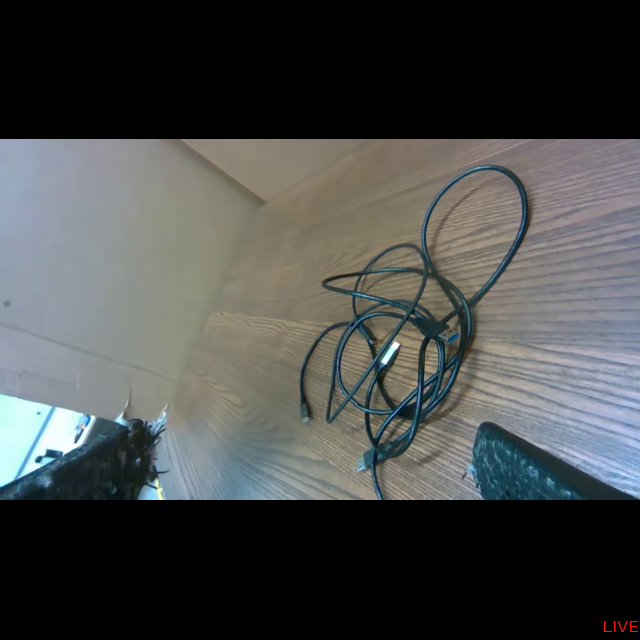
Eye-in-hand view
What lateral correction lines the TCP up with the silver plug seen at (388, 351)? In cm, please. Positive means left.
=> -7.6
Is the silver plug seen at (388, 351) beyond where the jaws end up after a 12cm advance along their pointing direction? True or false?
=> true
